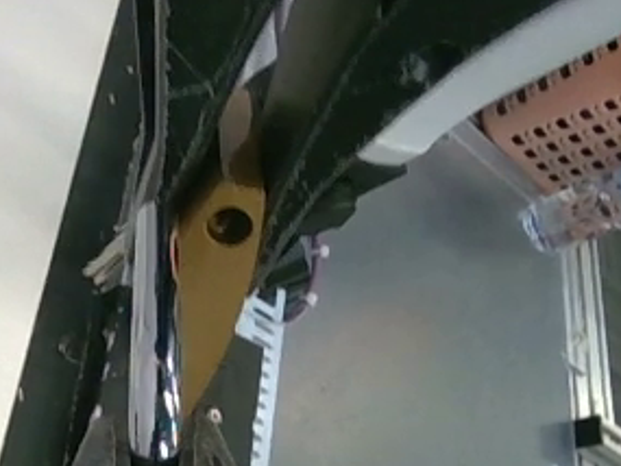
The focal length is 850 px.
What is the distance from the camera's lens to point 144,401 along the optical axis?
0.120 meters

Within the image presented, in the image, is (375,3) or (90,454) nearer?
(90,454)

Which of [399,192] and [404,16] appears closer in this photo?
[404,16]

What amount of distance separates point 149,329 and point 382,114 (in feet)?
0.179

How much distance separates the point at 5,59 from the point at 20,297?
0.145 m

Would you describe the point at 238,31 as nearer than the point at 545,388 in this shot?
Yes

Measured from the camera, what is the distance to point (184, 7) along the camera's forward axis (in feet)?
0.430

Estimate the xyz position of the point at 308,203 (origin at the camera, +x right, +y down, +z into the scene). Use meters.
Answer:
(-0.001, -0.006, 0.169)

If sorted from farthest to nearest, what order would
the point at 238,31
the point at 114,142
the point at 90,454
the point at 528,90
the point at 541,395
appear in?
the point at 528,90 → the point at 541,395 → the point at 114,142 → the point at 238,31 → the point at 90,454

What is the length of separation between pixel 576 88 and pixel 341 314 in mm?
363

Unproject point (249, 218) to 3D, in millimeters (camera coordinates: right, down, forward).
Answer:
(-12, -3, 161)

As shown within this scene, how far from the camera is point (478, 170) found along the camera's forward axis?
868 millimetres

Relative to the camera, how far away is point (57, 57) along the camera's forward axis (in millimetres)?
512

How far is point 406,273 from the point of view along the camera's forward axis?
2.319ft

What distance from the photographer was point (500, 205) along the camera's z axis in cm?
87.4

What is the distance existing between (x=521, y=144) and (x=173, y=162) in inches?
30.50

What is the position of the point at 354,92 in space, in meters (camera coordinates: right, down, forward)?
(0.007, -0.023, 0.144)

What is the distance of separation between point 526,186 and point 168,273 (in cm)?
81.6

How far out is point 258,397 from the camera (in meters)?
0.530

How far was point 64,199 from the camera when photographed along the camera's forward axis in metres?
0.476

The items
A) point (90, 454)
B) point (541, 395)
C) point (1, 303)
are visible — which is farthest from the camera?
point (541, 395)

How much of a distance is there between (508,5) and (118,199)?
411mm

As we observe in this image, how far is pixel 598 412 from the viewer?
87.5 centimetres
